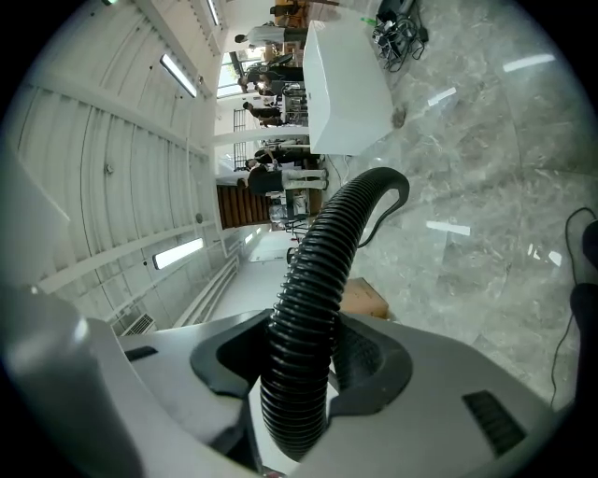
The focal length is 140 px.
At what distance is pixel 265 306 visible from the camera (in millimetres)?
2543

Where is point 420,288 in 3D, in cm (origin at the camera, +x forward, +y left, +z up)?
(81.8, -86.7, -34.2)

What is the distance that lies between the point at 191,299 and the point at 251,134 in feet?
12.718

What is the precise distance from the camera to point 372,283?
1.482m

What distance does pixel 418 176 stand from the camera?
764mm

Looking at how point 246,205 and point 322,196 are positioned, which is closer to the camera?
point 322,196

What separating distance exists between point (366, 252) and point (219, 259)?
370.4 centimetres

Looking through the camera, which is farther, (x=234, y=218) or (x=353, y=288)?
(x=234, y=218)

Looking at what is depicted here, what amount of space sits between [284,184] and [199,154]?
88.66 inches

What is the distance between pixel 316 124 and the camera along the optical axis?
3.638 ft

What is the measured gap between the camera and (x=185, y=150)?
6.991ft

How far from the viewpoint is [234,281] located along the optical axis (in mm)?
3521

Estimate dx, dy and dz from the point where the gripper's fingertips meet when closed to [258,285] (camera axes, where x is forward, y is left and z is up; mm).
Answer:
(3207, 1056, -1037)

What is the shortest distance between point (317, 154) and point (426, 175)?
2.763m

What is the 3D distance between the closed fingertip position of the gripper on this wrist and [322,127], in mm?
1324

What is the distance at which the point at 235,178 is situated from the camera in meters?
3.461

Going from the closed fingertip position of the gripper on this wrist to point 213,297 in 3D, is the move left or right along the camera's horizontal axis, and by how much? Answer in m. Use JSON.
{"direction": "left", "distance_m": 1.814}

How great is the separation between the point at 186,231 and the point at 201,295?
1.252 m

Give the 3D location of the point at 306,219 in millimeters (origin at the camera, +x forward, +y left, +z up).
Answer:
(4146, -160, 627)

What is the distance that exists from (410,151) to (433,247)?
69.7 centimetres

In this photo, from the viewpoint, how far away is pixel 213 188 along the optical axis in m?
3.069

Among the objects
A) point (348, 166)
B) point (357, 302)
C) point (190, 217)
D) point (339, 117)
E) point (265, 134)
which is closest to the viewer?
point (339, 117)

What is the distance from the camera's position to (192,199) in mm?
2528

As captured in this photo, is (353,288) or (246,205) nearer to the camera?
(353,288)

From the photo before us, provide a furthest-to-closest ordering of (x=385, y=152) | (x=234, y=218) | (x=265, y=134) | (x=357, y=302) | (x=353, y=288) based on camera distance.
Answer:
(x=234, y=218)
(x=265, y=134)
(x=353, y=288)
(x=357, y=302)
(x=385, y=152)

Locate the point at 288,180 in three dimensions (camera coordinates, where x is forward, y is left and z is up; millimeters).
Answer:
(2621, 259, 1179)

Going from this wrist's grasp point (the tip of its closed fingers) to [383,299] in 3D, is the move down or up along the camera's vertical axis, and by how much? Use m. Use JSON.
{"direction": "down", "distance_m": 0.542}
